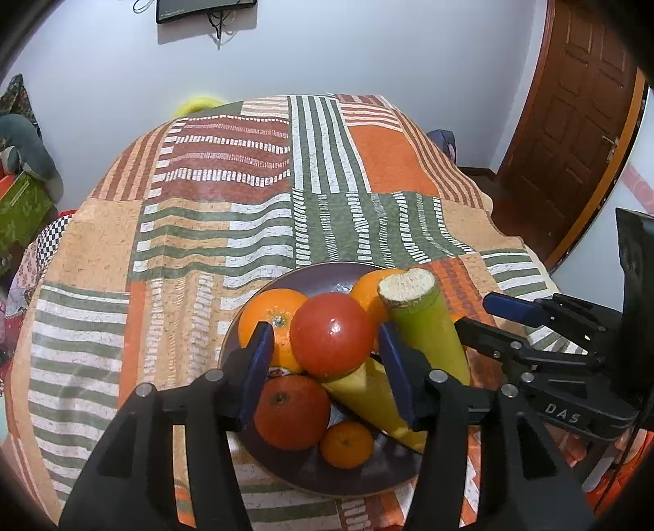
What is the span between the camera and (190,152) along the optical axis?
27.6cm

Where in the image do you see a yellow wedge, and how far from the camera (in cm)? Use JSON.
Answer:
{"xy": [368, 398], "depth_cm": 13.6}

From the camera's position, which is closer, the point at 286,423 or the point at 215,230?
the point at 286,423

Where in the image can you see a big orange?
(267,317)

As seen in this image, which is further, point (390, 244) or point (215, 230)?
point (390, 244)

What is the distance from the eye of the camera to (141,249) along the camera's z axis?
0.221 m

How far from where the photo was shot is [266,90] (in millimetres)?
884

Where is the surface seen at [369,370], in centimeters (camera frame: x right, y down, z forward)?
(2.6, 6.7, 14.6)

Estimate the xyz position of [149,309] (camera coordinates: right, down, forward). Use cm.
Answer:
(-17.2, 4.5, 19.5)

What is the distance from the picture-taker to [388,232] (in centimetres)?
29.0

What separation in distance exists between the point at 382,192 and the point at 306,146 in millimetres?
132

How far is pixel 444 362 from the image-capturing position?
124 mm

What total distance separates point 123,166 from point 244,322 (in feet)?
0.992

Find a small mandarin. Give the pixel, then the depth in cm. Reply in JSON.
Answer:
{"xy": [346, 444], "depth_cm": 12.3}

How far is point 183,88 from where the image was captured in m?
0.726

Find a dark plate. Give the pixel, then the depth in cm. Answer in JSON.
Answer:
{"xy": [245, 445], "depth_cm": 12.6}

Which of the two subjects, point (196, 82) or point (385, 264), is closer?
point (385, 264)

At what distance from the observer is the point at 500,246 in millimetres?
283

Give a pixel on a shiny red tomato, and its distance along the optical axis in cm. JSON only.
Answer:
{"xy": [332, 334], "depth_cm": 12.3}

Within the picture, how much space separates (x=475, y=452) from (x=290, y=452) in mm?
134

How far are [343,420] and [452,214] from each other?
0.321 m

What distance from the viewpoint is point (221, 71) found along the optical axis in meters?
0.744
